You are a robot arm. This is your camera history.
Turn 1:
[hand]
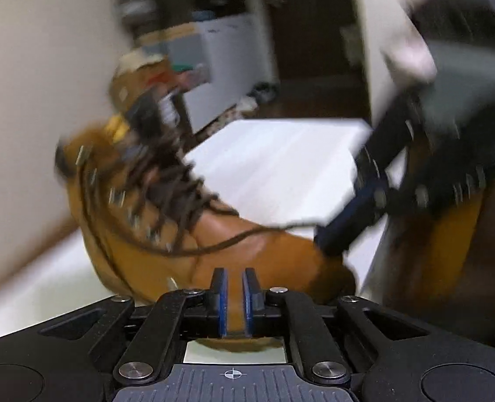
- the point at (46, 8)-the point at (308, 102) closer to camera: point at (46, 8)
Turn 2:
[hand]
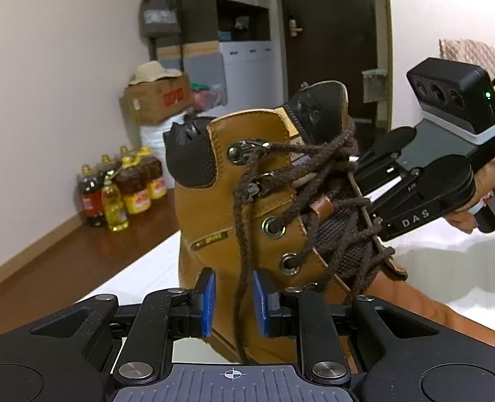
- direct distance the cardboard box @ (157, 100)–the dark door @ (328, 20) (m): 2.34
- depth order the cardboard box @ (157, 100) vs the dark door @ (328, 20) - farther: dark door
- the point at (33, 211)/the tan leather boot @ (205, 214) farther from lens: point at (33, 211)
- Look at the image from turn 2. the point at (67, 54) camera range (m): 1.54
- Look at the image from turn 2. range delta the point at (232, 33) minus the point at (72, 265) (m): 1.65
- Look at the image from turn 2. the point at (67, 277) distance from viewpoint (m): 1.42
